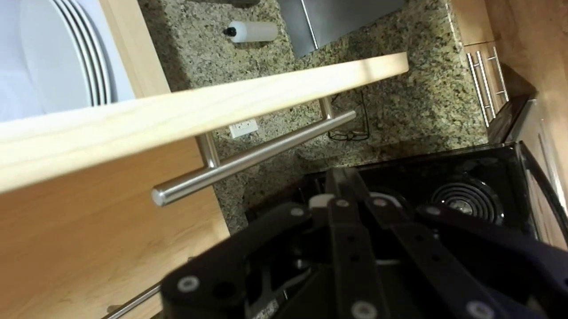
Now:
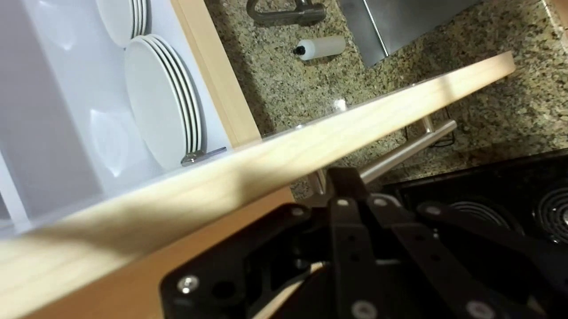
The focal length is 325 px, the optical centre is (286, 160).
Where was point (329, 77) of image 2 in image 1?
[260, 63]
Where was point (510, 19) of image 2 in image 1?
[422, 29]
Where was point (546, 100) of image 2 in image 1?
[444, 106]
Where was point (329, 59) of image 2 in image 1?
[260, 44]
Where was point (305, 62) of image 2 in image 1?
[236, 45]
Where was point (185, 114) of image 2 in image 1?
[91, 80]
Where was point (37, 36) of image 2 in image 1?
out of view
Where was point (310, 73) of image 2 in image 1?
[241, 57]
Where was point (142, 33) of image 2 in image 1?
out of view
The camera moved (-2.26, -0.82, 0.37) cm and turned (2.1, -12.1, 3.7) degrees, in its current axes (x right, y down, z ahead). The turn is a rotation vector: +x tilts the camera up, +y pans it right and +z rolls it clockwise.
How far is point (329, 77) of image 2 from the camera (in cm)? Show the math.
In image 1: (260, 63)
Lens distortion: small
With the camera's turn undone = (260, 63) rotated by (-2.1, 12.1, -3.7) degrees = (323, 75)
Disparity in x = 323 − 329 = -6 px, too small to triangulate
Depth by eye ≈ 114.8 cm
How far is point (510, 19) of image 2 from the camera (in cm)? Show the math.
In image 1: (422, 29)
Lens distortion: small
With the camera's turn undone = (422, 29) rotated by (-2.1, 12.1, -3.7) degrees = (499, 16)
Disparity in x = 499 − 510 = -11 px
Pixels from centre = 499 − 286 = 213 px
Depth = (focal length × move right − pixels from centre × move ahead) ÷ disparity = (325 × (-2.26) − 213 × 0.37) ÷ (-11) = (-734.5 − 78.81) ÷ (-11) = -813.31 ÷ (-11) = 73.9 cm
